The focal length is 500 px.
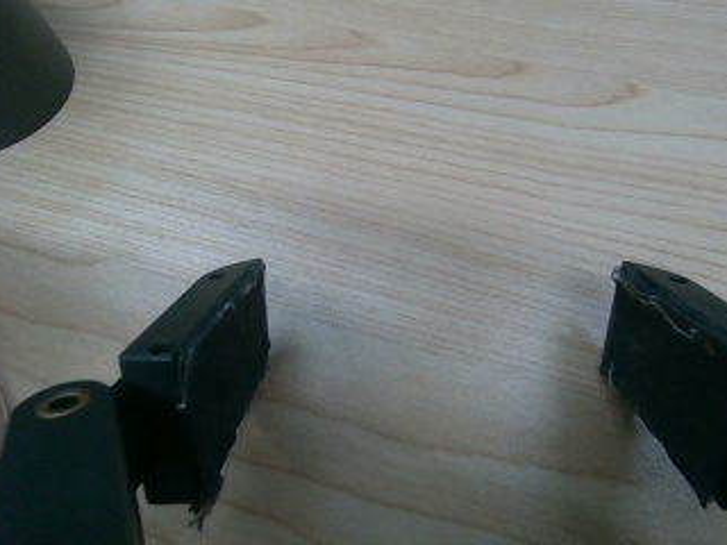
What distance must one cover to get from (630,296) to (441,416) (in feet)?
0.139

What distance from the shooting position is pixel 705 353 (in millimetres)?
65

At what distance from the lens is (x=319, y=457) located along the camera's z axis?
0.315 ft

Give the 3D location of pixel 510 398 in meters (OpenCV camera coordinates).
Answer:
(0.030, 0.026, 0.099)

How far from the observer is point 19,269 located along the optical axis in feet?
0.392

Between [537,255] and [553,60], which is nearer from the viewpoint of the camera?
[537,255]

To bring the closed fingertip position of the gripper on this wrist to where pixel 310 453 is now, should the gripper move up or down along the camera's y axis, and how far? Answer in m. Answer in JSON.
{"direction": "down", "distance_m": 0.029}

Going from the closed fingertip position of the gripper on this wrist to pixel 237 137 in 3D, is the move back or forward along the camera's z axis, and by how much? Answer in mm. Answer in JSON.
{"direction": "forward", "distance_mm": 25}

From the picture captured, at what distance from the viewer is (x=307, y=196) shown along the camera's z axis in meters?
0.126

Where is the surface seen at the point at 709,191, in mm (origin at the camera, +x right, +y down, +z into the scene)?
(89, -21, 121)

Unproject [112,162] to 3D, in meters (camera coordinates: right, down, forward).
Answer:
(-0.067, -0.029, 0.134)

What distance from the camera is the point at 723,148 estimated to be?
0.127 meters

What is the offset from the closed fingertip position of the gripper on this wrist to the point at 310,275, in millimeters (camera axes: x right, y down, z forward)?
(-27, -6, 3)

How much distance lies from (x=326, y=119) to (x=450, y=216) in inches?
1.84

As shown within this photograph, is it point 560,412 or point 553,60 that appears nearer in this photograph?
point 560,412

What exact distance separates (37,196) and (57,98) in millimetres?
33

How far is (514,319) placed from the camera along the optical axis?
10.7 cm

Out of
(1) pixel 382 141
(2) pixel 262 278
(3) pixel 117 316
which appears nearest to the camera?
(2) pixel 262 278

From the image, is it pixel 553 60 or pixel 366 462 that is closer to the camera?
pixel 366 462

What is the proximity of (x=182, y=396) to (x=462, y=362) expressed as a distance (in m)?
0.060

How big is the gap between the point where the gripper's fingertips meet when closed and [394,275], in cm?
0.9

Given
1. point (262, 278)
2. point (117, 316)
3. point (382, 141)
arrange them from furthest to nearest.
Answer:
point (382, 141), point (117, 316), point (262, 278)

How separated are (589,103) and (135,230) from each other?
12.7 centimetres

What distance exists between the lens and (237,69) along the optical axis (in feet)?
0.492

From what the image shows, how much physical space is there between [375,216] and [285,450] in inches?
2.27

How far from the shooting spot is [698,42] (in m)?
0.148

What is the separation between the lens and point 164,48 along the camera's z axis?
15.6 centimetres
